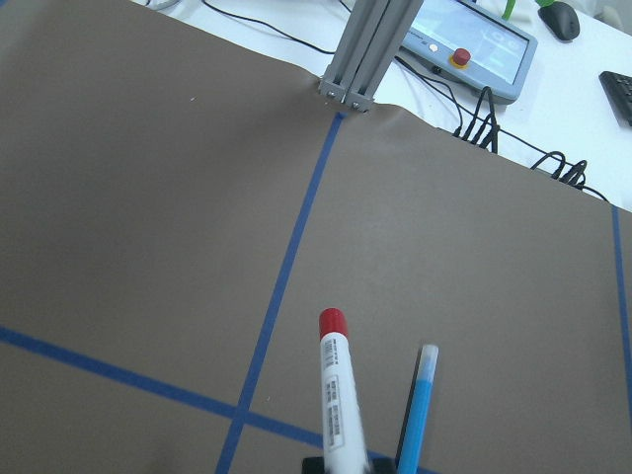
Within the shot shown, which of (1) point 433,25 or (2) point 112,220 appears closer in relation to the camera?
(2) point 112,220

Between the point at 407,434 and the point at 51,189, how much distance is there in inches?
15.57

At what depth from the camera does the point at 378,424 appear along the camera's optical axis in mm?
410

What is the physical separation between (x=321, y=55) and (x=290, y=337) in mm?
531

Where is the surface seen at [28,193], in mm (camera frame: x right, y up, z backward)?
(-264, 42, -419)

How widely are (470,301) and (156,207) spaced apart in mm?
342

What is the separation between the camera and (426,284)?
0.492 m

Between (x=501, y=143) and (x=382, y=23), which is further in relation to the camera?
(x=501, y=143)

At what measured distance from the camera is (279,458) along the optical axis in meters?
0.375

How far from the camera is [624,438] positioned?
0.471 metres

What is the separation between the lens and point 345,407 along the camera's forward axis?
0.176 meters

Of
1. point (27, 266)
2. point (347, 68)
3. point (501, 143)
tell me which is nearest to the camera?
point (27, 266)

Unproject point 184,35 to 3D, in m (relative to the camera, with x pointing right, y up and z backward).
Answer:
(-0.162, 0.250, -0.562)

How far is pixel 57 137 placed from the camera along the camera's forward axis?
1.487 ft

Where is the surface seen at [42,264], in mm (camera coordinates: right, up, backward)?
(-235, -22, -394)

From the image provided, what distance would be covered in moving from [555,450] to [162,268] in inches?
16.36

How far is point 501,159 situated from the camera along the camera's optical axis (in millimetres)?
615

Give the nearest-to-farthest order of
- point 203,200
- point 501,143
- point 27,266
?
point 27,266, point 203,200, point 501,143

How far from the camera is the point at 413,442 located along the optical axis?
39.9 centimetres

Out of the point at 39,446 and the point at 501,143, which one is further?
the point at 501,143

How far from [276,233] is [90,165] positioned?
0.635 feet

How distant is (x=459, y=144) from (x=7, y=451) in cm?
57.0

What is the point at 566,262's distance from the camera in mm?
563
